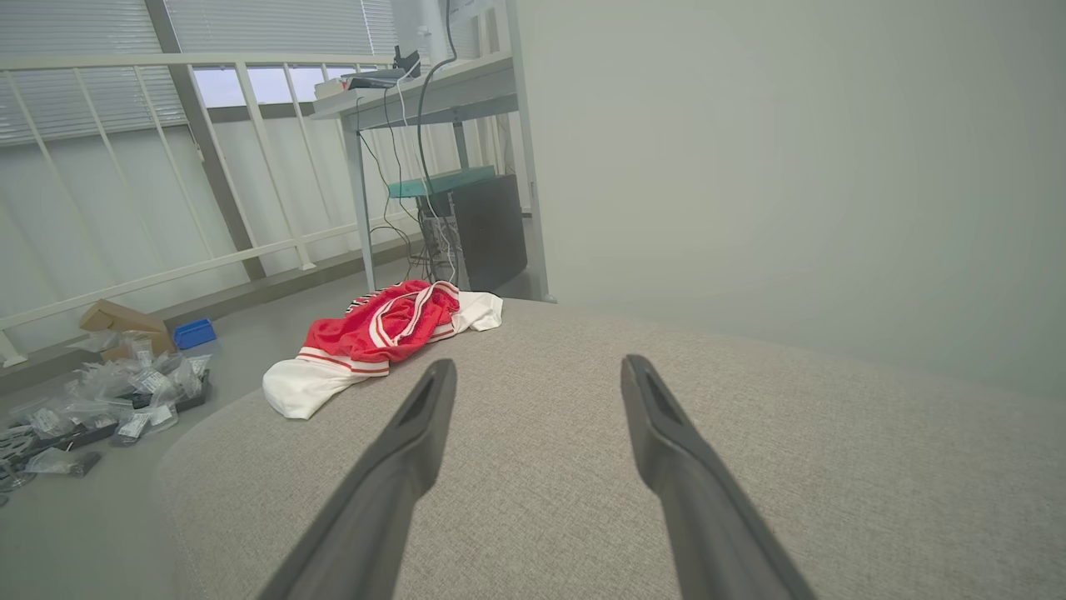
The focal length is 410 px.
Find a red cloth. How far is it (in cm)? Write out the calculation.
Pixel: (397, 319)
Edges: (326, 360), (456, 289)
Size in pixels = sqrt((456 - 326)**2 + (360 - 289)**2) = 148 px
Real size ~ 17.7 cm
Depth = focal length * real size / size in pixels = 410 * 17.7 / 148 = 49.0 cm
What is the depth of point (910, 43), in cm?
44.6
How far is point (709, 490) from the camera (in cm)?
6.8
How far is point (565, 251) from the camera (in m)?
0.906
